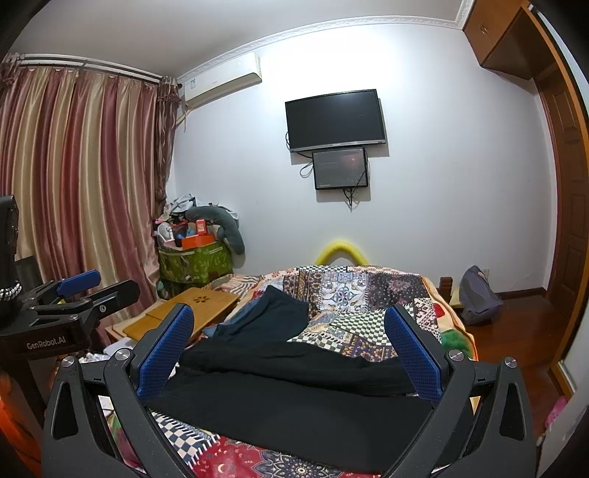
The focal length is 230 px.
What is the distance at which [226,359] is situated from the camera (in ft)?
1.540

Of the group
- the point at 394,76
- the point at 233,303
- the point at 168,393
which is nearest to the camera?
the point at 168,393

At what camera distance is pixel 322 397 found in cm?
34.4

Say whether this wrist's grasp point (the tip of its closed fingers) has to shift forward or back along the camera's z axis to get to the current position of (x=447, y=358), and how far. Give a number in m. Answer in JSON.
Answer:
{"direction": "back", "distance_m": 0.062}

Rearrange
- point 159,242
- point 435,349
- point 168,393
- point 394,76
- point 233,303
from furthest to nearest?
point 159,242, point 394,76, point 233,303, point 168,393, point 435,349

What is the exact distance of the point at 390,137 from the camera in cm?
143.6

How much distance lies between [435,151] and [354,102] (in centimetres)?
70.4

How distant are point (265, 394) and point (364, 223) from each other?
1513 millimetres

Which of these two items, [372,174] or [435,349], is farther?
[372,174]

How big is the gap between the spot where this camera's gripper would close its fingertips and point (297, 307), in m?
0.716

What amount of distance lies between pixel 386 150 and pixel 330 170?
18.09 inches

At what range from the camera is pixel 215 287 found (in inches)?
50.00

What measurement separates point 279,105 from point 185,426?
203.3 centimetres

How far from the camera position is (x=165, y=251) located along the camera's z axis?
183.3 cm

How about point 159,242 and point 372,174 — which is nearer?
point 372,174

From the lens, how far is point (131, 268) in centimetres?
157.2

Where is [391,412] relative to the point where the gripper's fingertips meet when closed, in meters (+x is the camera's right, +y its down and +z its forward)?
(0.183, 0.264, 0.162)

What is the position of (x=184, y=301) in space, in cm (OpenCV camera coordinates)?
(-50.9, 28.5, 102.2)

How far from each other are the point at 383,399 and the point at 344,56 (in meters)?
2.131

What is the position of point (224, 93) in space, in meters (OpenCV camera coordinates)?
(-0.623, -1.460, 1.808)

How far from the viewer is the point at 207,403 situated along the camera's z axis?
0.314 metres

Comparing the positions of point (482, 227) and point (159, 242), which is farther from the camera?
point (159, 242)

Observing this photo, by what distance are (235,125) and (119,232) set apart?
1378 mm

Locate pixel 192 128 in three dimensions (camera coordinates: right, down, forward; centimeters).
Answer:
(-99.3, -120.7, 200.8)

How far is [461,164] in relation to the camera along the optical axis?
127.5 cm

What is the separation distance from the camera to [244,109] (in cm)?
177.6

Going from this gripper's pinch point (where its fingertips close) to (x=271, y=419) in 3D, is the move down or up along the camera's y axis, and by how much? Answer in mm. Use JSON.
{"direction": "down", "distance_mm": 247}
